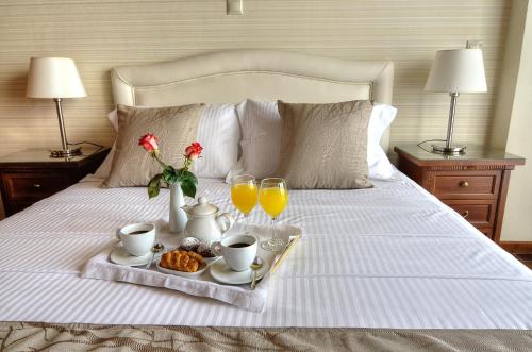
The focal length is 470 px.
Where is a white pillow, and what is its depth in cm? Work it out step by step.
Pixel: (270, 139)
Edge pixels: (243, 139), (379, 141)
Apparent size = √((379 - 243)² + (141 - 139)²) = 136 px
Physical size ≈ 61.4 cm
Distance from the camera = focal length · physical size / apparent size = 470 · 61.4 / 136 = 212.2 cm
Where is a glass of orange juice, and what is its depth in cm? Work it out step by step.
Pixel: (273, 207)
Edge pixels: (273, 178), (273, 250)
Apparent size = 250 - 178 = 72 px
Physical size ≈ 21.5 cm
Distance from the camera = focal length · physical size / apparent size = 470 · 21.5 / 72 = 140.3 cm
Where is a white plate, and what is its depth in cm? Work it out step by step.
Pixel: (234, 275)
Edge pixels: (211, 272), (265, 273)
Apparent size = √((265 - 211)² + (273 - 272)²) = 54 px
Physical size ≈ 13.6 cm
Distance from the camera = focal length · physical size / apparent size = 470 · 13.6 / 54 = 118.4 cm
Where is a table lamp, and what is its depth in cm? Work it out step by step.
Pixel: (455, 83)
Edge pixels: (445, 153), (461, 49)
Apparent size = √((461 - 445)² + (153 - 49)²) = 105 px
Physical size ≈ 48.2 cm
Distance from the camera = focal length · physical size / apparent size = 470 · 48.2 / 105 = 215.8 cm
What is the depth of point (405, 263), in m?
1.298
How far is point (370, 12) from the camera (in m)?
2.411
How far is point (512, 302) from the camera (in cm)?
113.8
